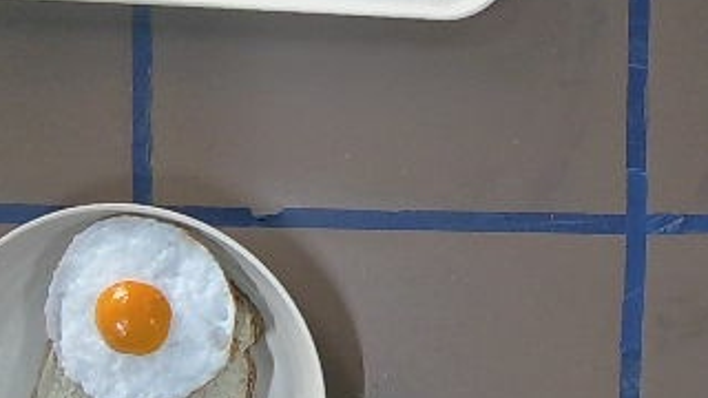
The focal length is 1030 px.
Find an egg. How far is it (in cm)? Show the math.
Pixel: (140, 308)
Endpoints: (45, 310), (233, 310)
Size in the image = 233 - 45 = 188 px
True size ≈ 9.2 cm
Depth = focal length * true size / size in the image = 1030 * 9.2 / 188 = 50.4 cm
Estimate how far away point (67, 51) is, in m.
0.510
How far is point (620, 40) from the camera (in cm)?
49.9
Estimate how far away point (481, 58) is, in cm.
50.2
